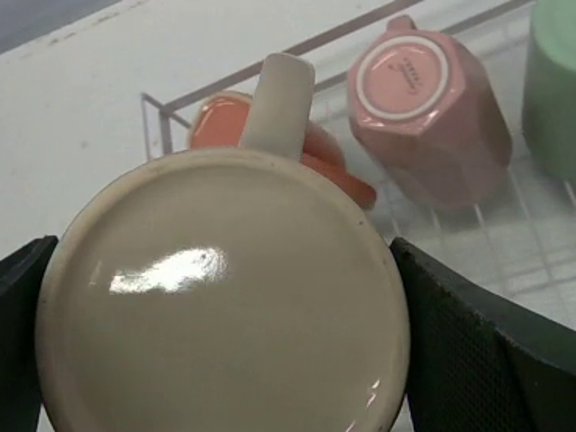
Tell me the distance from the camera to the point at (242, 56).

55 cm

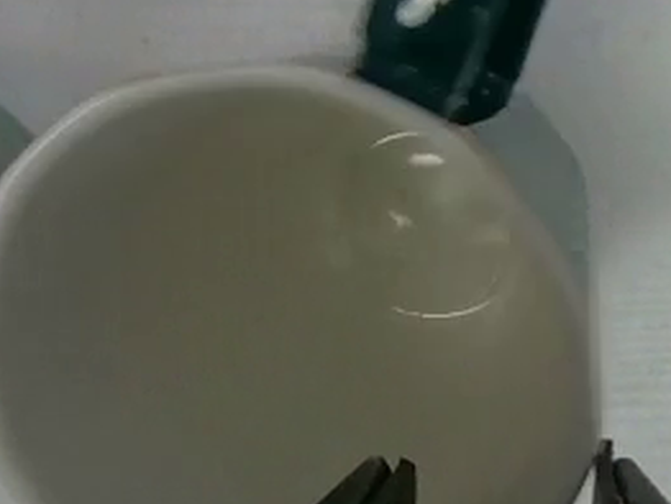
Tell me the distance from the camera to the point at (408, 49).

18 cm

